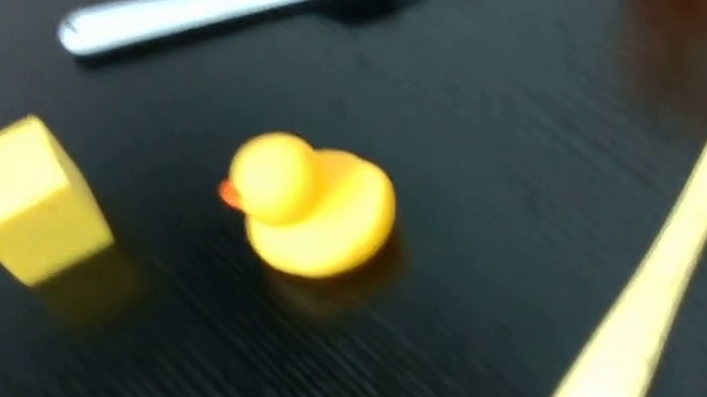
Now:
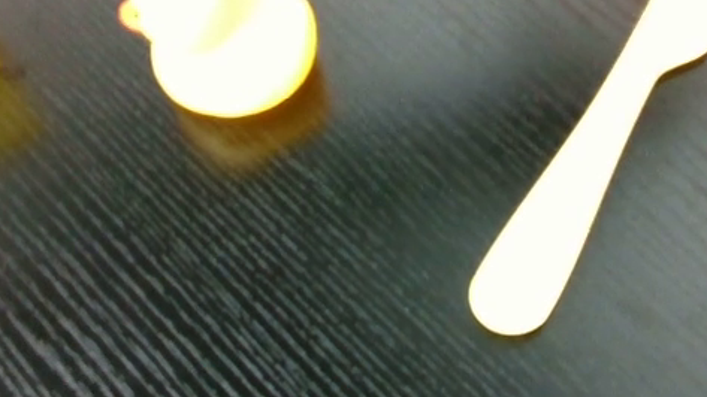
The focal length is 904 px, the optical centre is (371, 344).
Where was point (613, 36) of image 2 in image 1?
[668, 191]
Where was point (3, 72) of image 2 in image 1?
[118, 246]
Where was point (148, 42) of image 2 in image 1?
[244, 214]
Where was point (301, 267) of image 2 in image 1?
out of view
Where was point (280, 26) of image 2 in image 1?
[359, 197]
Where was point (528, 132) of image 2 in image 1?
[591, 281]
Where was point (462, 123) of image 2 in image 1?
[527, 274]
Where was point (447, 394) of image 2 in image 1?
out of view
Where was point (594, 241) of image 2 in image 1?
[658, 381]
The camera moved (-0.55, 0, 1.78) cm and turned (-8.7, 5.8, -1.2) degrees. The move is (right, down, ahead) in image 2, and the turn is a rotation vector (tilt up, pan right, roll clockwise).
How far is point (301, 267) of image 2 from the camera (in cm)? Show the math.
Same point in image 1: out of view, so can't triangulate
Depth by eye ≈ 25.9 cm
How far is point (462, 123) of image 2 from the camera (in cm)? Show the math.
Same point in image 1: (527, 274)
Lens distortion: small
Without the rotation = (527, 274) rotated by (8.7, -5.8, 1.2) degrees = (439, 137)
Parallax in x = 439 - 462 = -23 px
Pixels from centre = 439 - 371 = 68 px
Depth = (focal length * move right - pixels from centre * move ahead) / parallax = (904 * (-0.55) - 68 * 1.78) / (-23) = (-497.2 - 121.04) / (-23) = -618.24 / (-23) = 26.9 cm
